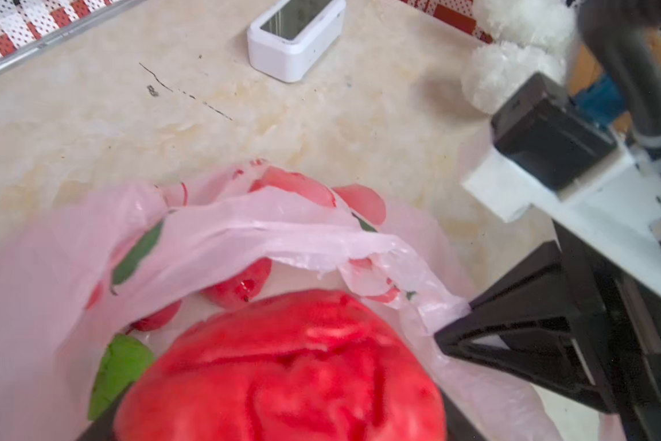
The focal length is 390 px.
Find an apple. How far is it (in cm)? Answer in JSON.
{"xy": [282, 410], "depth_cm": 6.6}
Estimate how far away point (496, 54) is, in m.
0.379
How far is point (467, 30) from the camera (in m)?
0.574
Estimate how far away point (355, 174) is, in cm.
39.7
